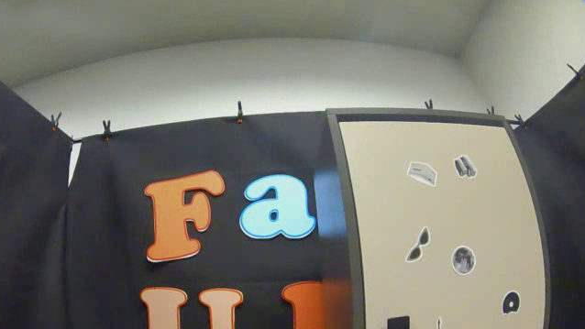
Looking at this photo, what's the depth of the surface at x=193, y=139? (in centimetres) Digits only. 101.9
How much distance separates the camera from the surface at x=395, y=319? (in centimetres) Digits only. 31.5
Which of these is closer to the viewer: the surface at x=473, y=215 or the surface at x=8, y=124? surface at x=473, y=215
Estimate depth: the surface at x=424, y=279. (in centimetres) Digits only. 34.5
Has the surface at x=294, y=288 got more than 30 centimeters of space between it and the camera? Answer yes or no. Yes
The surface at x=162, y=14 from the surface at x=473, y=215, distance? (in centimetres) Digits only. 245.9
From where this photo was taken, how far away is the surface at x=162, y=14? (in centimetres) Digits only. 190.3
